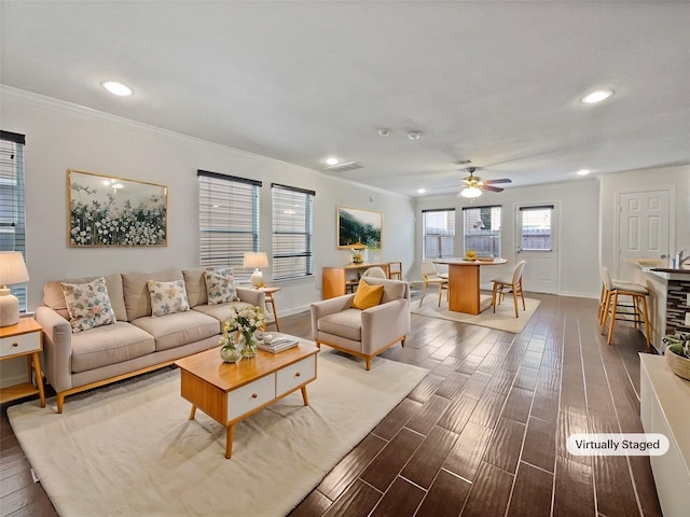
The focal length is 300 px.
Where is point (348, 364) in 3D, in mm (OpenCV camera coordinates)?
(40, 1113, 3180)

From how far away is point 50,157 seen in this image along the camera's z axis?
2.87 metres

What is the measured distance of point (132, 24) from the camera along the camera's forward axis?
1844mm

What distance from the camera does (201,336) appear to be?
10.2ft

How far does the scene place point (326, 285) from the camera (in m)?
5.89

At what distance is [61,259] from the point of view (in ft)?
9.70

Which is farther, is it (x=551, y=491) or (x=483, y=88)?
(x=483, y=88)

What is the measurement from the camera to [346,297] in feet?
12.5

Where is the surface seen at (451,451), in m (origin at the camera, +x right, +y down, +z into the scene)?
(0.66, 1.21, 1.89)

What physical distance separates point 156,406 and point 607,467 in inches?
120

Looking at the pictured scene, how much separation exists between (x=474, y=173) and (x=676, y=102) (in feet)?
10.5

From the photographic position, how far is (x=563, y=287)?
22.6 feet

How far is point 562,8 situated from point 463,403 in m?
2.68

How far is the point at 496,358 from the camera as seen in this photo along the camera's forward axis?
3.34 metres

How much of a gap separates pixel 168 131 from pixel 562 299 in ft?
24.9

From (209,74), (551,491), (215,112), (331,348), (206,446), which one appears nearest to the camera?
(551,491)

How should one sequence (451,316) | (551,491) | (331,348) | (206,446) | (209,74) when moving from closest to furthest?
(551,491), (206,446), (209,74), (331,348), (451,316)

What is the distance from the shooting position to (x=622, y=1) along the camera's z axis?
164 centimetres

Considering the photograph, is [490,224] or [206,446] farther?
[490,224]

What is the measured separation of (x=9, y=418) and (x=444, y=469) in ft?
9.94

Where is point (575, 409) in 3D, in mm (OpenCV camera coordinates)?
(1769, 1164, 2332)

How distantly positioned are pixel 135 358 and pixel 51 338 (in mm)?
595
